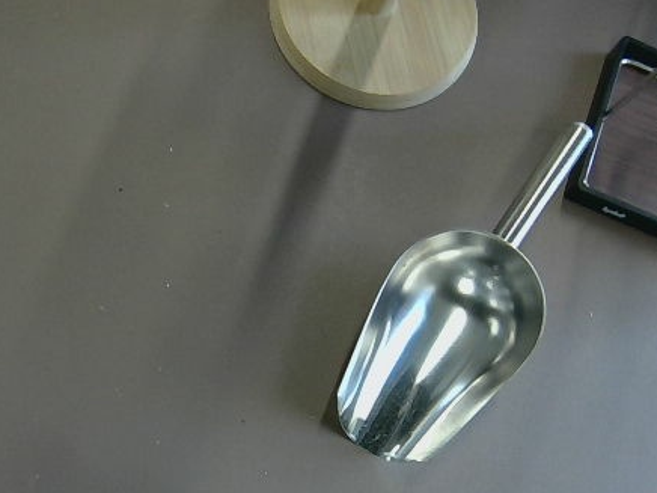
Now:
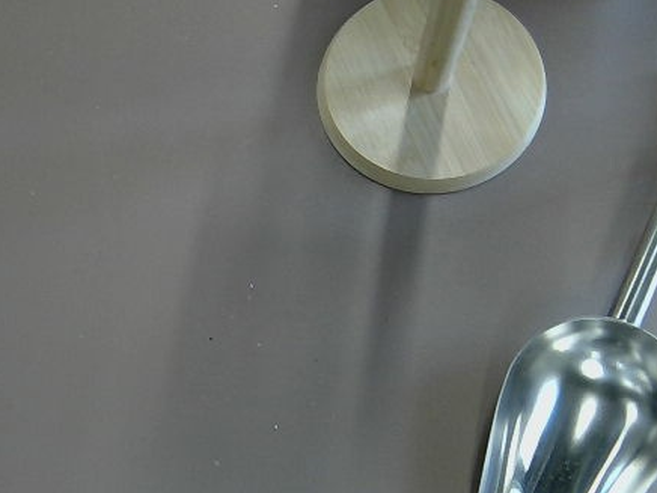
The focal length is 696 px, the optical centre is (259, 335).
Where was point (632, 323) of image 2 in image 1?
[510, 243]
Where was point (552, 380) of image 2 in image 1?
[429, 289]
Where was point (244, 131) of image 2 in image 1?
[193, 6]
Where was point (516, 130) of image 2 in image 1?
[443, 66]
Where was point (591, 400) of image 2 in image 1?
[458, 313]
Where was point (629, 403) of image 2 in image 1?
[490, 319]
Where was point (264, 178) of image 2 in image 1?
[203, 54]
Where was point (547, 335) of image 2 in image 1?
[435, 241]
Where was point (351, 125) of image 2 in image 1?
[297, 24]
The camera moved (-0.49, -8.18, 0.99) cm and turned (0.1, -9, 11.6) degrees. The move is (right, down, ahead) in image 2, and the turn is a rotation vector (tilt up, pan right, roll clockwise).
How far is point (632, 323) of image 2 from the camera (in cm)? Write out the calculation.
In image 1: (510, 243)
Lens distortion: small
Without the rotation = (510, 243) rotated by (-0.1, 9, -11.6) degrees = (615, 174)
Disparity in y = 174 - 323 = -149 px
Pixels from centre = 174 - 335 = -161 px
Depth = (focal length * move down - pixels from centre * move ahead) / disparity = (696 * (-8.18) - (-161) * 0.99) / (-149) = (-5693.28 - (-159.39)) / (-149) = -5533.89 / (-149) = 37.1 cm
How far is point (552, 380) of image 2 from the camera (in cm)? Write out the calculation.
In image 1: (429, 289)
Lens distortion: small
Without the rotation = (429, 289) rotated by (-0.1, 9, -11.6) degrees = (536, 241)
Disparity in y = 241 - 380 = -139 px
Pixels from centre = 241 - 335 = -94 px
Depth = (focal length * move down - pixels from centre * move ahead) / disparity = (696 * (-8.18) - (-94) * 0.99) / (-139) = (-5693.28 - (-93.06)) / (-139) = -5600.22 / (-139) = 40.3 cm
